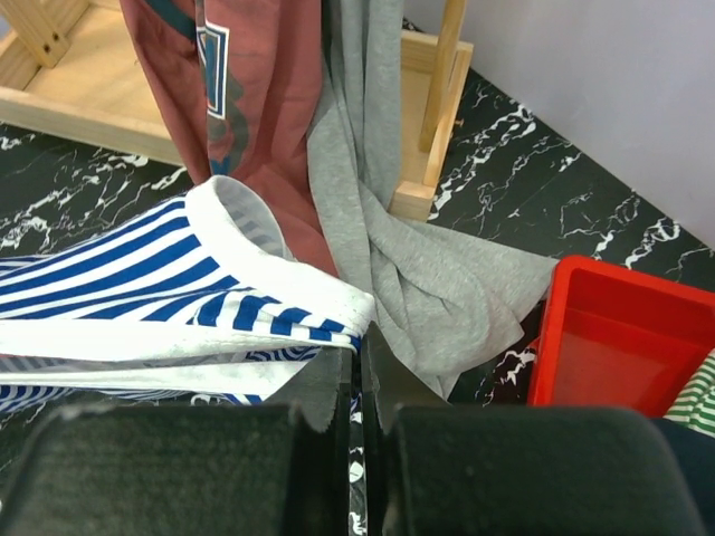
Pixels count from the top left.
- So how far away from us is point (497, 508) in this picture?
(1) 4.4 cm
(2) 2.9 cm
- 2
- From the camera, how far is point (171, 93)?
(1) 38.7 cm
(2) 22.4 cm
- 1
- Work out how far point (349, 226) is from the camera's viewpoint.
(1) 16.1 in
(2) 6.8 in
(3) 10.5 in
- 1
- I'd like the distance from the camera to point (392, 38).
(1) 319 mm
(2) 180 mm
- 1
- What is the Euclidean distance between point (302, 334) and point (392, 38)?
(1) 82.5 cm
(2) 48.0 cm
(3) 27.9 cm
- 3
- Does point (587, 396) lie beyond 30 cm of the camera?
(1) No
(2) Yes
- 2
